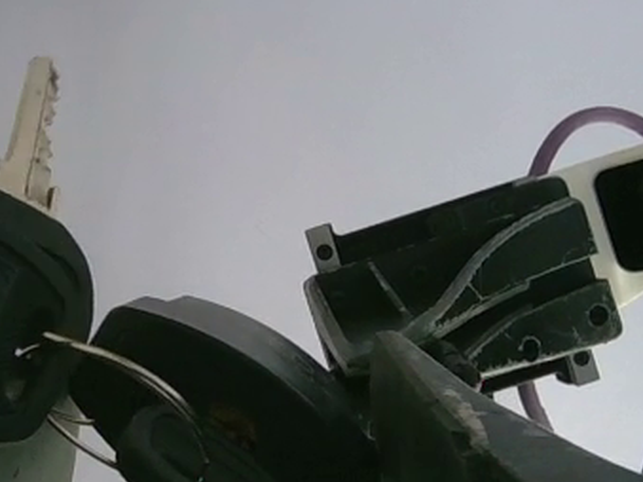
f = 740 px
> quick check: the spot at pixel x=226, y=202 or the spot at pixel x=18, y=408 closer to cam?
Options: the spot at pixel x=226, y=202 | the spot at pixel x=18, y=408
the spot at pixel x=18, y=408
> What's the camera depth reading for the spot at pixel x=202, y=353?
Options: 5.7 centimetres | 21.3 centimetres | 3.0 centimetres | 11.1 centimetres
11.1 centimetres
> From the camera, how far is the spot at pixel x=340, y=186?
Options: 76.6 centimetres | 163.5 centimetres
76.6 centimetres
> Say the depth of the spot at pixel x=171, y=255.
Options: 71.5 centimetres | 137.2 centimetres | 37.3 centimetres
71.5 centimetres
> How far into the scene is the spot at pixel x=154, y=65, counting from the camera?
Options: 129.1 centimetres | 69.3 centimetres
69.3 centimetres
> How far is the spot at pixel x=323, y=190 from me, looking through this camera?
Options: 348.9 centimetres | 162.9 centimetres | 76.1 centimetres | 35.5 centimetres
76.1 centimetres
